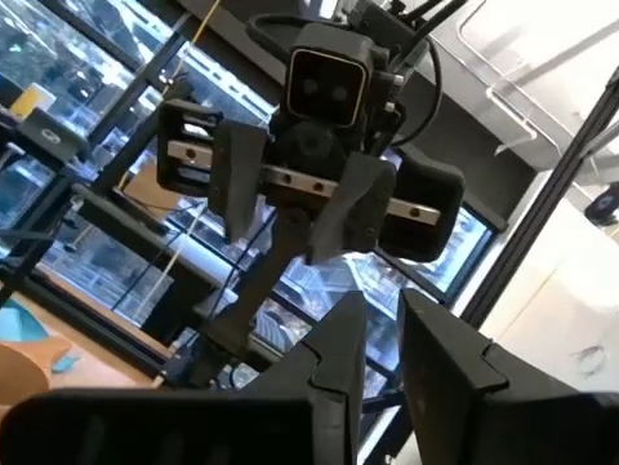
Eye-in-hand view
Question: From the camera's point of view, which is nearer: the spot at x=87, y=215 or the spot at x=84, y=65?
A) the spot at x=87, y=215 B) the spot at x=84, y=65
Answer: A) the spot at x=87, y=215

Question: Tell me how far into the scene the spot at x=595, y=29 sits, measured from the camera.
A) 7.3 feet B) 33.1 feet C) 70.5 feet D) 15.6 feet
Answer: A) 7.3 feet

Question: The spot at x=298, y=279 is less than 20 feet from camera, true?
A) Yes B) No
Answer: A) Yes

